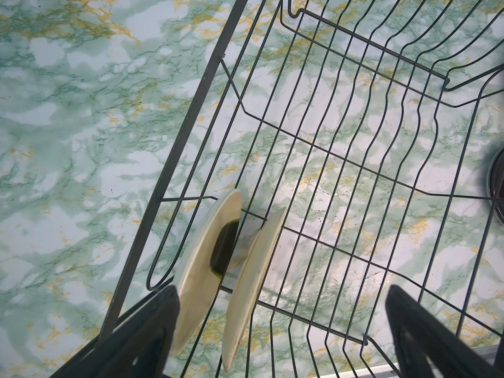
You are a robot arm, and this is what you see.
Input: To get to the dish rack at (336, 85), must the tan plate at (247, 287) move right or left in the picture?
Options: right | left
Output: right
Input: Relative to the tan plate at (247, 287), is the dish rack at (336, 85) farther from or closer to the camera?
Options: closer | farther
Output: farther
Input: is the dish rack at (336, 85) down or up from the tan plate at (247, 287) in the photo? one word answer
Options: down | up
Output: up
